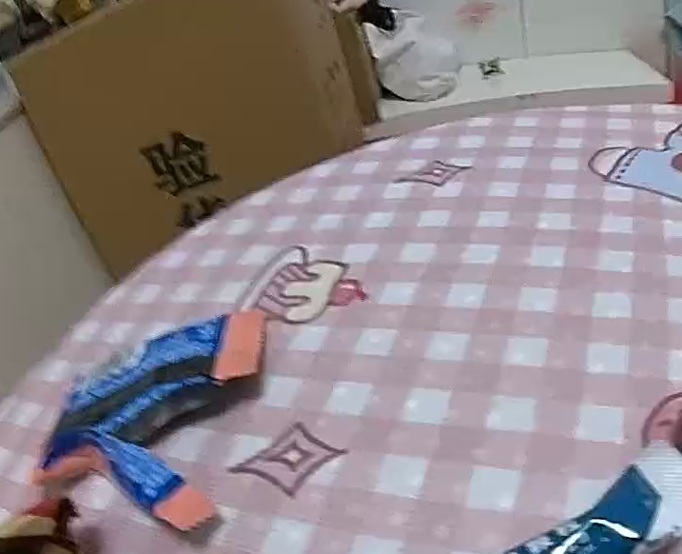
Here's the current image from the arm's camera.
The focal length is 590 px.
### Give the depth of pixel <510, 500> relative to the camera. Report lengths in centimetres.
Pixel <510, 500> sits about 12.8 centimetres away.

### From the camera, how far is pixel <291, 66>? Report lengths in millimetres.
Estimated at 801 millimetres.

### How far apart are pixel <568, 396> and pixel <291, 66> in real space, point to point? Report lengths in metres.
0.746 metres or so.

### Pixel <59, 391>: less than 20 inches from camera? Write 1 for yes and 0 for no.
1

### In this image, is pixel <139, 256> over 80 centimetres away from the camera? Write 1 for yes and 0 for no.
1

